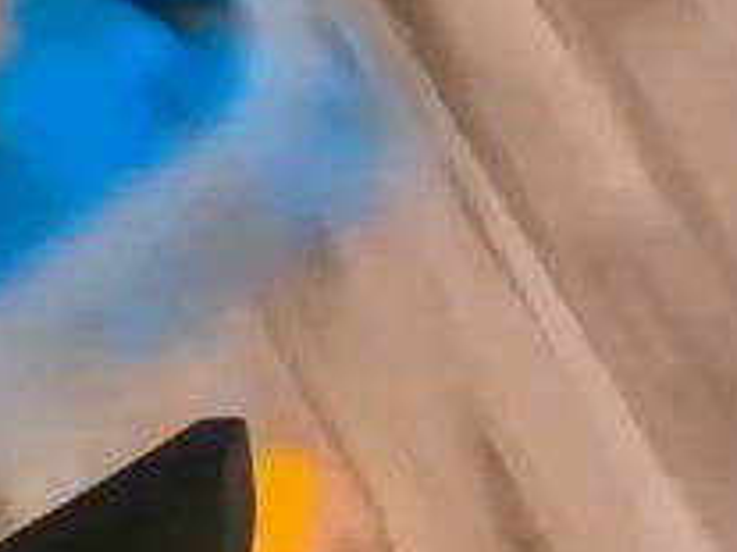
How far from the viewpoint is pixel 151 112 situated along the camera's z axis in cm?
37.9

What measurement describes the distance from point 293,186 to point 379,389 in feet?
0.255

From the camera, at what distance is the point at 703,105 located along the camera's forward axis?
0.355m

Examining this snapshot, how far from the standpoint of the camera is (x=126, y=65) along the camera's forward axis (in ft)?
1.242

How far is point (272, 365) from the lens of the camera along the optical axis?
0.409m

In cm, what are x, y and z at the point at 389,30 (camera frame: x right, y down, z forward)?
(0.8, -8.5, 39.8)

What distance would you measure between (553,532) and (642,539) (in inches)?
1.12

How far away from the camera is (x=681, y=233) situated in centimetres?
35.6

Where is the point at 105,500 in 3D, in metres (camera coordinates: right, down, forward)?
(-0.019, 0.017, 0.088)

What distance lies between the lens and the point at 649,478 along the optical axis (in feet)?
1.166

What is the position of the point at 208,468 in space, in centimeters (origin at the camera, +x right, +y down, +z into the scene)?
(-1.3, 1.5, 9.4)

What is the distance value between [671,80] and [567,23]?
40 mm

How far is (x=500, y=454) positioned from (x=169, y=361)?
12.8 cm

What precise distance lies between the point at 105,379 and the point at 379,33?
0.530 ft

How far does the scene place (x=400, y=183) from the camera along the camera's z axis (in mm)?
394

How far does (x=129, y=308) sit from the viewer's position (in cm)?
42.5

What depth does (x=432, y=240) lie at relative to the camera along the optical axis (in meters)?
0.388

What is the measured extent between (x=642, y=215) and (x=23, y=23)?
8.51 inches

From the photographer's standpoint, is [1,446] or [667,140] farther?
[1,446]

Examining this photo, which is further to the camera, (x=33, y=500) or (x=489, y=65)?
(x=33, y=500)

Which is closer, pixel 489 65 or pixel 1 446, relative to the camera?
pixel 489 65
